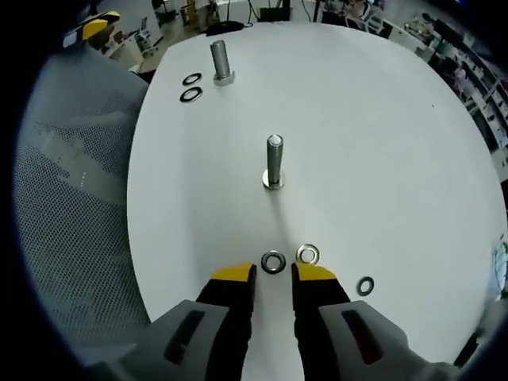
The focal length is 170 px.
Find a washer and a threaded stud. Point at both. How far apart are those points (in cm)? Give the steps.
Washer: pixel (273, 262), depth ~ 13.0 cm
Threaded stud: pixel (274, 162), depth ~ 10.9 cm
Offset in the image plane ~ 7.8 cm
Depth offset = 13.0 - 10.9 = 2.1 cm
Distance = sqrt(offset in the image plane**2 + depth offset**2) = sqrt(7.8**2 + 2.1**2) = 8.1 cm
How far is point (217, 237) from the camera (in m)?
0.138
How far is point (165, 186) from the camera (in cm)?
15.4
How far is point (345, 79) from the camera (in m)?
0.214
